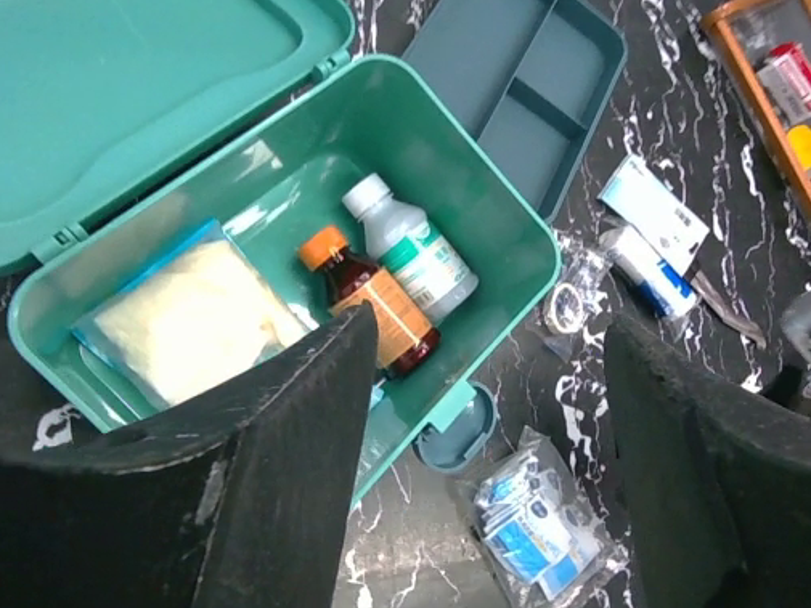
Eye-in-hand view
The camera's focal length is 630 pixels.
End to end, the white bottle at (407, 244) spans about 9.8 centimeters.
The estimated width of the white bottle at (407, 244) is 3.8 centimeters.
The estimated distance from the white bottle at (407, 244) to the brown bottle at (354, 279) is 4.0 centimeters.
